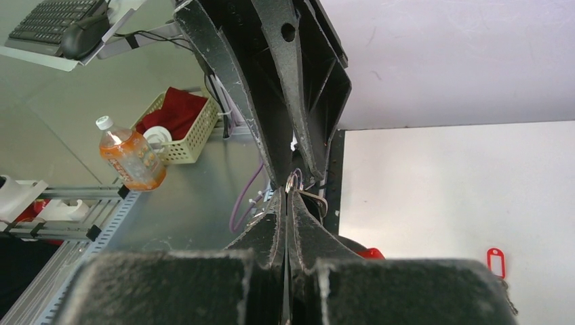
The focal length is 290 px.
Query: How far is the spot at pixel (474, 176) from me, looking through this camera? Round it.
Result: About 23 inches.
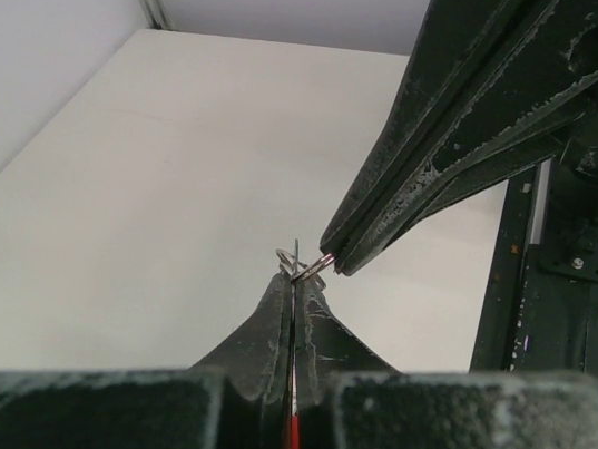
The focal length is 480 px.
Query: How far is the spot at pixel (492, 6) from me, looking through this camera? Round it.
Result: About 4 inches.
